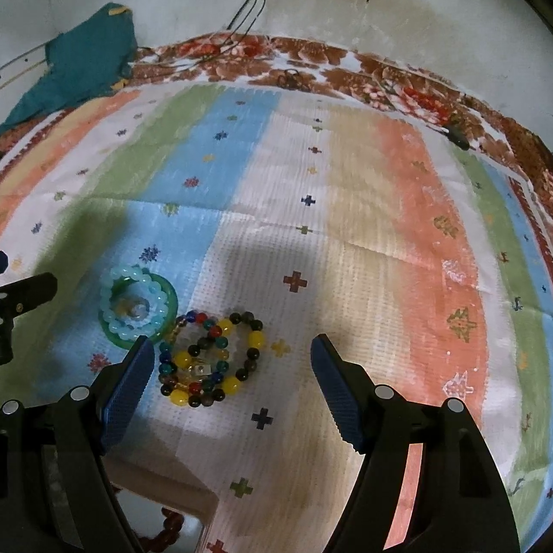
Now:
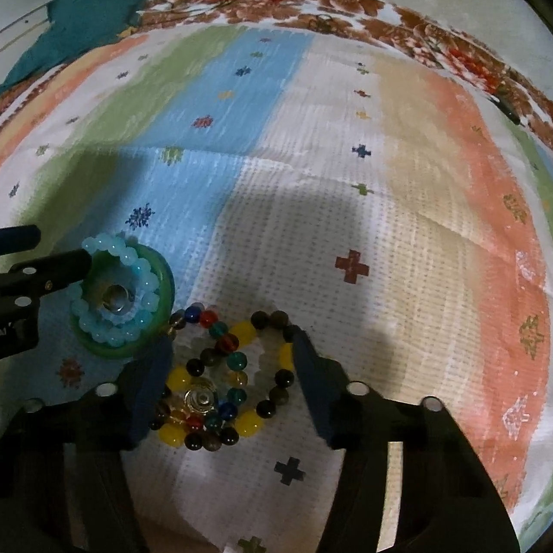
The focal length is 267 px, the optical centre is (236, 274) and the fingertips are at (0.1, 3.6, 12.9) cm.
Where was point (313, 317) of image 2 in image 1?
[270, 315]
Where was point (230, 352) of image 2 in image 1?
[217, 337]
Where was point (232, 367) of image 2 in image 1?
[219, 346]
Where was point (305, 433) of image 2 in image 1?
[270, 390]
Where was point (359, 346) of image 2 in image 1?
[301, 332]
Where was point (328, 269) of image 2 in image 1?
[278, 284]
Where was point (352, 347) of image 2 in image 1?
[297, 333]
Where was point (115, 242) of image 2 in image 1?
[134, 271]
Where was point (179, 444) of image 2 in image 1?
[184, 404]
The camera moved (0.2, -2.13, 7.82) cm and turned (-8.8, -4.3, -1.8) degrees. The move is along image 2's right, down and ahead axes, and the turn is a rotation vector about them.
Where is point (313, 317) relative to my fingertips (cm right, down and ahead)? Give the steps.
Same point in image 1: (270, 315)
Lens distortion: small
Without the rotation = (270, 315) rotated by (8.8, 4.3, 1.8) degrees = (289, 275)
Parallax in y = 275 - 317 = -42 px
Pixels from centre = 275 - 274 = 1 px
Depth = (focal length × move down - pixels from centre × move ahead) / parallax = (267 × (-2.13) - 1 × 7.82) / (-42) = (-568.71 - 7.82) / (-42) = -576.53 / (-42) = 13.7 cm
Right of the camera ≈ 4.1 cm
Down from the camera ≈ 2.3 cm
Offset = (right, down, depth) - fingertips = (4.1, 2.3, 13.7) - (0.1, 3.6, 12.9) = (4.0, -1.3, 0.8) cm
Is that point where the fingertips would close? maybe
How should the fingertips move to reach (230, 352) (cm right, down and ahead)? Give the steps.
Same point in image 1: (217, 337)
Lens distortion: small
Without the rotation = (217, 337) rotated by (8.8, 4.3, 1.8) degrees = (236, 294)
Parallax in y = 294 - 352 = -58 px
Pixels from centre = 294 - 274 = 20 px
Depth = (focal length × move down - pixels from centre × move ahead) / parallax = (267 × (-2.13) - 20 × 7.82) / (-58) = (-568.71 - 156.4) / (-58) = -725.11 / (-58) = 12.5 cm
Right of the camera = (x - centre x) × depth / focal length = (230 - 236) × 12.5 / 267 = -0.3 cm
Down from the camera = (y - centre y) × depth / focal length = (352 - 274) × 12.5 / 267 = 3.7 cm
Offset = (right, down, depth) - fingertips = (-0.3, 3.7, 12.5) - (0.1, 3.6, 12.9) = (-0.4, 0.1, -0.4) cm
Is that point where the fingertips would close? yes
